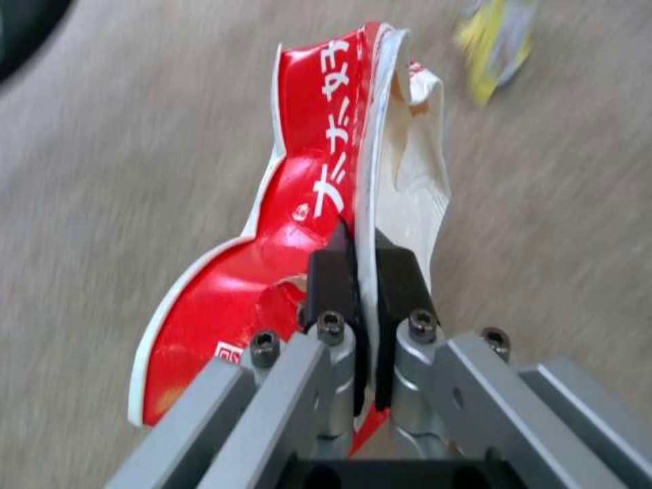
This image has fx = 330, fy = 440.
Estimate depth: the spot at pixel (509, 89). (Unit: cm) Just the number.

25.1

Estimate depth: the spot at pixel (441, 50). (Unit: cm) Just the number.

29.5

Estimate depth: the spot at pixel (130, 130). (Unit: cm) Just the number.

34.7

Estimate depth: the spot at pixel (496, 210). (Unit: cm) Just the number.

20.4

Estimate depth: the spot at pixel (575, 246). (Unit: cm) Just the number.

18.3

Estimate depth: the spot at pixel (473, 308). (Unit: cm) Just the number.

17.9

